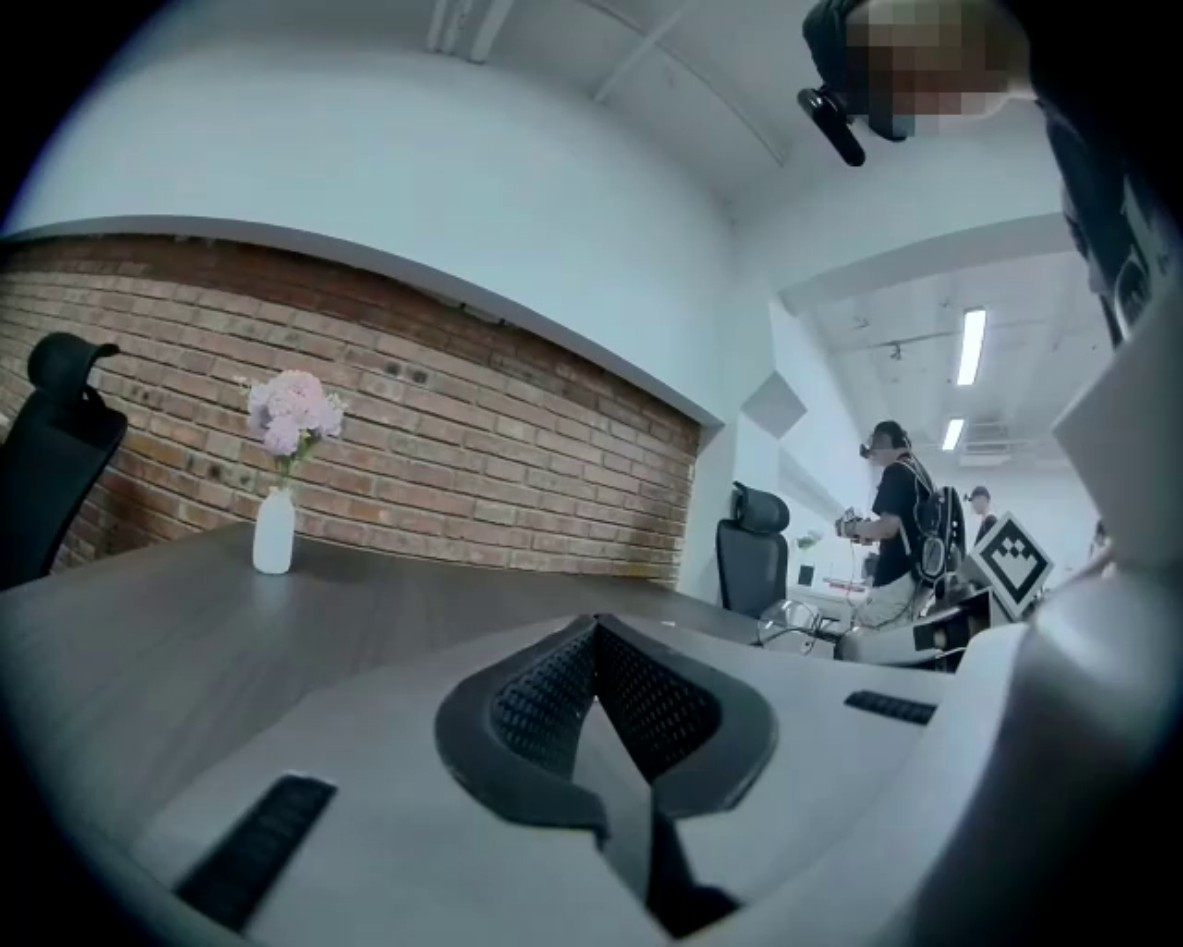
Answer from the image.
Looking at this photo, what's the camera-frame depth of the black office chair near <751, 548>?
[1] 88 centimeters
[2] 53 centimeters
1
